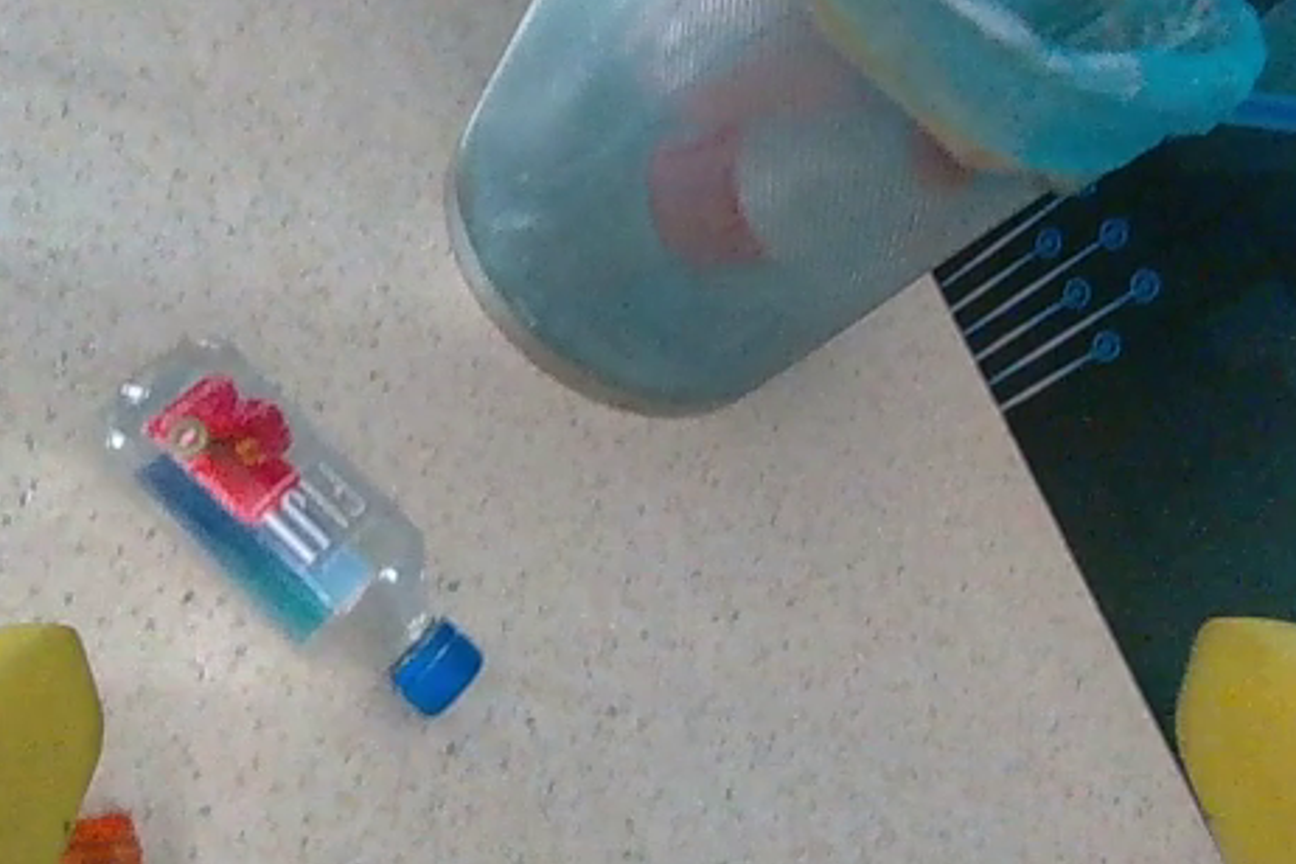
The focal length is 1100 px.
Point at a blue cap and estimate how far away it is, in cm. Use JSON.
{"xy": [441, 663], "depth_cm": 39.0}
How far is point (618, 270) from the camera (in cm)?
47.5
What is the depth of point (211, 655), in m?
0.393
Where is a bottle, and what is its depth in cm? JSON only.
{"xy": [318, 545], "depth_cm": 37.9}
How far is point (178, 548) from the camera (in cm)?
40.7
